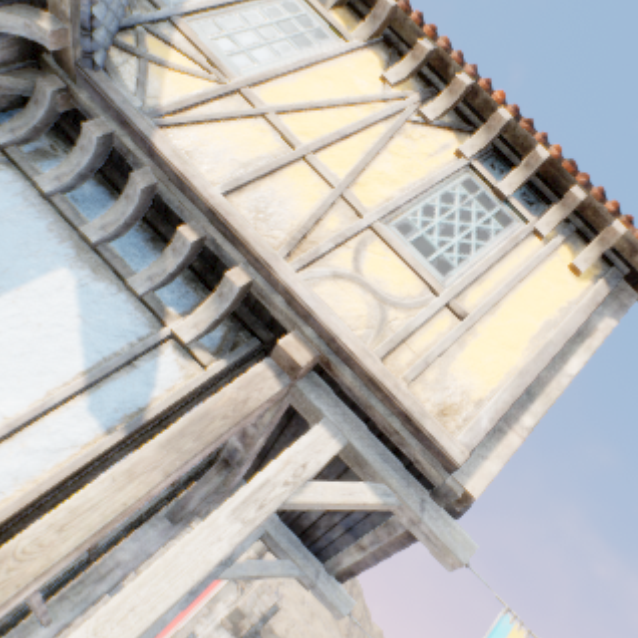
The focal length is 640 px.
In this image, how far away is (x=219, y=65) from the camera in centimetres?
558

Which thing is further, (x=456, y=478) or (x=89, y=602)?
(x=89, y=602)

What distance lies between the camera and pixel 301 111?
564 cm

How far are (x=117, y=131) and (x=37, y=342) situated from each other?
1.64 m

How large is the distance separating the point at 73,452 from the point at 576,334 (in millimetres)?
3990

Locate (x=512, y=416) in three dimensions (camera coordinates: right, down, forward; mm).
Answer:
(1514, 753, 4783)

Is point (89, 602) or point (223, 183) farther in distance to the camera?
point (89, 602)

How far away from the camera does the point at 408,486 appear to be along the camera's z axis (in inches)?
182

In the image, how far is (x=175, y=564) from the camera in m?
4.00

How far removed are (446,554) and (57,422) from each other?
8.99 ft

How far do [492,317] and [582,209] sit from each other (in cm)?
170

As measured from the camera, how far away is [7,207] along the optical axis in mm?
5106

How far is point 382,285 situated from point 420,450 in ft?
4.25

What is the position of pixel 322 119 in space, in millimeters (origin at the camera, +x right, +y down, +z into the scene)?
(69, -1733, 5668)

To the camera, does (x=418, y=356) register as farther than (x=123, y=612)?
Yes

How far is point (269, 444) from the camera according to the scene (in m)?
6.26

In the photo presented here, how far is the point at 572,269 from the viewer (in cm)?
565

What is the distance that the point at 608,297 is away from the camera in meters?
5.76

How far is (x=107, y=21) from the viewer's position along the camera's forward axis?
5082 millimetres

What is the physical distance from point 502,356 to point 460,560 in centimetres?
157

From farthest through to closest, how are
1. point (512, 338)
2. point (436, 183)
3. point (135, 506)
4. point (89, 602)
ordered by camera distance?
point (89, 602)
point (436, 183)
point (512, 338)
point (135, 506)

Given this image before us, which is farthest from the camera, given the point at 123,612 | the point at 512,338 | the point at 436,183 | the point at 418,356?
the point at 436,183

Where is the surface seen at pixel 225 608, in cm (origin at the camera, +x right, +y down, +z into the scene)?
(-479, 1598, 3692)
